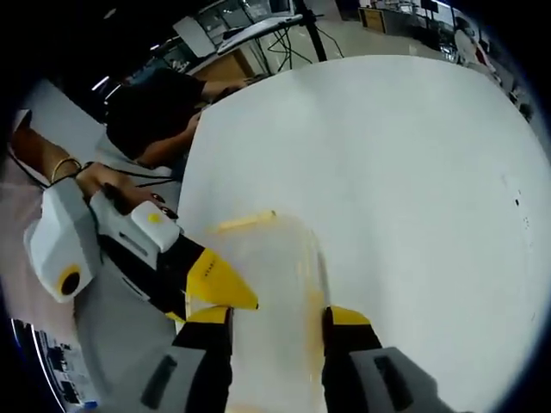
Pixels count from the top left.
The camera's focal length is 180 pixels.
<question>Find the real distance, not the image one, between pixel (352, 78) and pixel (410, 187).
1. 11.1 inches
2. 7.6 inches
3. 16.3 inches</question>
<answer>1. 11.1 inches</answer>
<question>What is the depth value of pixel (352, 78)?
1. 4.5 inches
2. 7.0 inches
3. 11.0 inches
4. 2.9 inches</question>
<answer>3. 11.0 inches</answer>
<question>Pixel (300, 184) is how far from pixel (366, 156)?
1. 2.1 inches
2. 3.9 inches</question>
<answer>2. 3.9 inches</answer>
<question>For this image, determine the depth of pixel (313, 142).
1. 6.9 inches
2. 9.8 inches</question>
<answer>2. 9.8 inches</answer>
<question>Say whether pixel (300, 184) is located less than 4.8 inches from the camera that shot this.
1. Yes
2. No</question>
<answer>2. No</answer>
<question>How far does pixel (263, 366) sit from pixel (338, 284)?
1. 7.1 inches
2. 4.9 inches</question>
<answer>2. 4.9 inches</answer>
